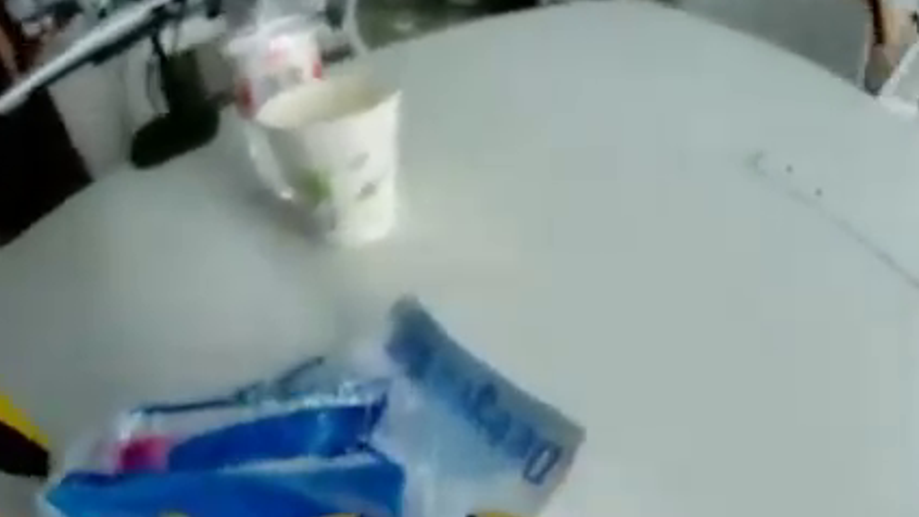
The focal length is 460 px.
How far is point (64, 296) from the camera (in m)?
0.27
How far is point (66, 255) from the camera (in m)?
0.31
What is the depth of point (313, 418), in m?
0.15
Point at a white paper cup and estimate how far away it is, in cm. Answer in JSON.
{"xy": [331, 127], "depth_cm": 19.8}
